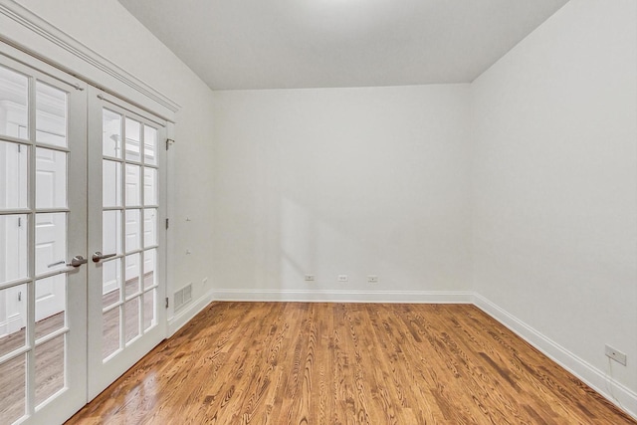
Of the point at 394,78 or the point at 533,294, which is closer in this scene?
the point at 533,294

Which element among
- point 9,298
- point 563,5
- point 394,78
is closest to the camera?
point 9,298

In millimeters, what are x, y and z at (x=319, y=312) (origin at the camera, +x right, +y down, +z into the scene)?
(18, 1215, 3465)

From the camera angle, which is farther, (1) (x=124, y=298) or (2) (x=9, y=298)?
(1) (x=124, y=298)

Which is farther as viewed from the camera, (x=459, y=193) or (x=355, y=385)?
(x=459, y=193)

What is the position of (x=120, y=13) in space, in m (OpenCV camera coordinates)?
(-1.52, -1.54, 2.19)

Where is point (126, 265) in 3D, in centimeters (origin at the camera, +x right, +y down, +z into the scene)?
(-152, 42, 226)

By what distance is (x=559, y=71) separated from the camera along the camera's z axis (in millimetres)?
2359

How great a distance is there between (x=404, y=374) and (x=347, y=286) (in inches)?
65.9

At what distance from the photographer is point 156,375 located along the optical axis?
218cm

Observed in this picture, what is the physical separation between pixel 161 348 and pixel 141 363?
250 millimetres

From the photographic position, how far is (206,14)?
7.68ft

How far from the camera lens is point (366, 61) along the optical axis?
3.09 m

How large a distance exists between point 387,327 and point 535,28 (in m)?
3.18

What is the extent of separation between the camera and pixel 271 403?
73.5 inches

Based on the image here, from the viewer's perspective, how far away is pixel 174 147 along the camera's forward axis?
2932 millimetres

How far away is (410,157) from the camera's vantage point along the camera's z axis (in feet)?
12.4

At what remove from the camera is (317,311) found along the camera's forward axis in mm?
3496

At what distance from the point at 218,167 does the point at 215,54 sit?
1.43m

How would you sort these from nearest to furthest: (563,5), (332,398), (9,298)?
1. (9,298)
2. (332,398)
3. (563,5)

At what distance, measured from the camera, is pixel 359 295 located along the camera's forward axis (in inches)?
150

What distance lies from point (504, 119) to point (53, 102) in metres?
3.87

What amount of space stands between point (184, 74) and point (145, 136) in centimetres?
106
